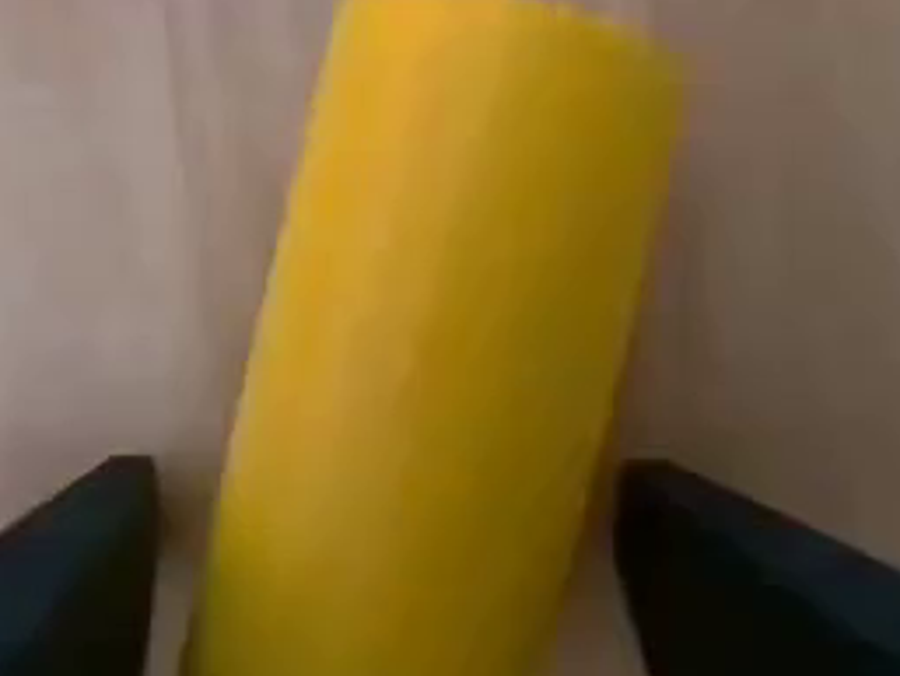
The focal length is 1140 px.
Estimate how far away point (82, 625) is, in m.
0.08
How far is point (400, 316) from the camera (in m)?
0.08
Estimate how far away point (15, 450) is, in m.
0.11
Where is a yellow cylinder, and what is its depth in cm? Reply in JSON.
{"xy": [460, 267], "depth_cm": 7.9}
